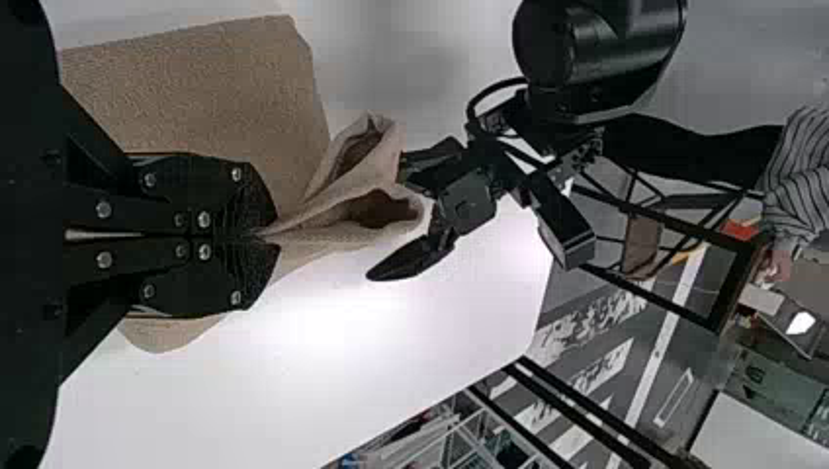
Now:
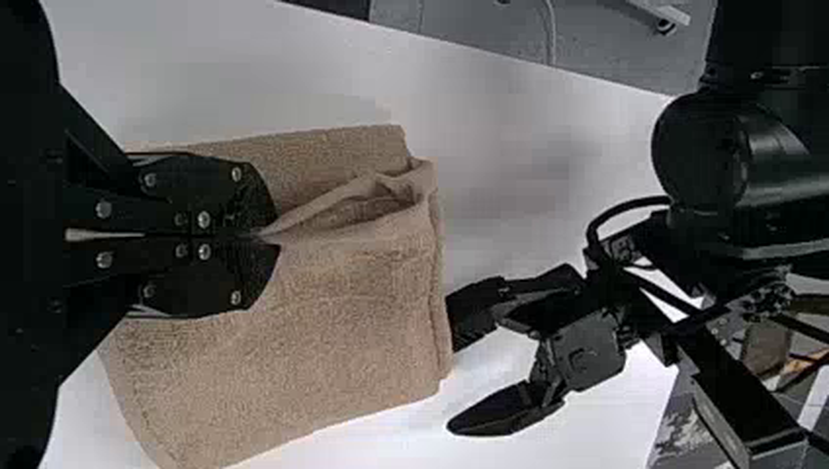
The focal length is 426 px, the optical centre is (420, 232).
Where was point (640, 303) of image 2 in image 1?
[503, 162]
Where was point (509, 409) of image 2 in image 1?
[412, 257]
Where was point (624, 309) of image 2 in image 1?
[493, 168]
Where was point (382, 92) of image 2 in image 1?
out of view
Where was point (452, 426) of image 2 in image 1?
[370, 275]
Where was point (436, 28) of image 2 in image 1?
out of view
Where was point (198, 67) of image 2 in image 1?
out of view
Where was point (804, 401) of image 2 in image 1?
[674, 291]
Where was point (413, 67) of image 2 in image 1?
out of view
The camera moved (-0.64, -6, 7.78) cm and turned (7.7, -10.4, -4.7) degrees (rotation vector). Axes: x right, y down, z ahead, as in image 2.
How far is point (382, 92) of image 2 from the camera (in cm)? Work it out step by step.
Match in image 1: out of view, so can't triangulate
Estimated depth ≈ 28.6 cm
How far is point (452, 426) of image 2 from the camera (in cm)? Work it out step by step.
Match in image 1: (370, 275)
Lens distortion: small
Corrected for the turn = (370, 275) rotated by (-7.7, 10.4, 4.7) degrees = (442, 333)
Parallax in y = 333 - 426 = -93 px
Pixels from centre = 333 - 232 = 101 px
Depth = (focal length · move down - pixels from centre · move ahead) / parallax = (426 · (-6) - 101 · 7.78) / (-93) = (-2556 - 785.78) / (-93) = -3341.78 / (-93) = 35.9 cm
